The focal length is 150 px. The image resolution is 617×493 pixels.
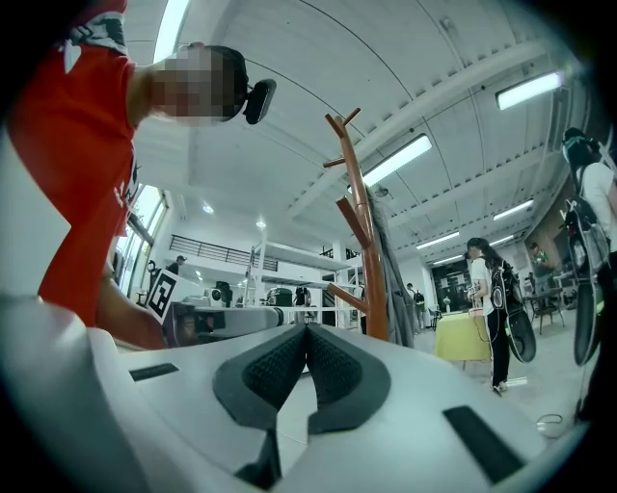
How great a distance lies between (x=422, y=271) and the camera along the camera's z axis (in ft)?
15.226

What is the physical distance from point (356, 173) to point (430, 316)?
6490mm

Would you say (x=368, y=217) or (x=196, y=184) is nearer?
(x=368, y=217)

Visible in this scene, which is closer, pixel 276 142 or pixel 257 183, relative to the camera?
pixel 276 142

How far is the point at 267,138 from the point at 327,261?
207.5 centimetres

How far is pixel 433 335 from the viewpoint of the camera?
123.64 inches

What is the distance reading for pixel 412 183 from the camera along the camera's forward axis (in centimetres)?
205.6

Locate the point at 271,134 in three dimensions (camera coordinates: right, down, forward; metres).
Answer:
(-0.473, -1.402, 1.498)

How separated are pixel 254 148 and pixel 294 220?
1622mm

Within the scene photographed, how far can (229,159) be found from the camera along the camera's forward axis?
5.928 ft

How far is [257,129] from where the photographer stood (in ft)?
4.668

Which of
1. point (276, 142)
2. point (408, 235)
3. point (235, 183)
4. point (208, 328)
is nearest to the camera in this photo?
point (208, 328)

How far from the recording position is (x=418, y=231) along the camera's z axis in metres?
3.452

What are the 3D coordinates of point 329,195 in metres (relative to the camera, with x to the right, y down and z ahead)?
(0.347, -0.926, 2.497)

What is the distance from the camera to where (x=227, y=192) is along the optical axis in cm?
243.6

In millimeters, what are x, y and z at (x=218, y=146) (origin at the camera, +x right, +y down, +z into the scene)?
(-1269, -1407, 1588)

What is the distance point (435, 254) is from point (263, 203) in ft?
20.462

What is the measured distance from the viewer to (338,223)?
3.330m

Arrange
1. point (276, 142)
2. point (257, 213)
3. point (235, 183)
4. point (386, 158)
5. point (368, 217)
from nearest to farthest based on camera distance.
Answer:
1. point (368, 217)
2. point (386, 158)
3. point (276, 142)
4. point (235, 183)
5. point (257, 213)

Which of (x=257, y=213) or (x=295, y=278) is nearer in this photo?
(x=295, y=278)

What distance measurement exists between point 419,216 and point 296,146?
286.4 centimetres

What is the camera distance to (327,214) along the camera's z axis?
3.005 m

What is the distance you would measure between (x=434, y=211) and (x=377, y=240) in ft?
11.828
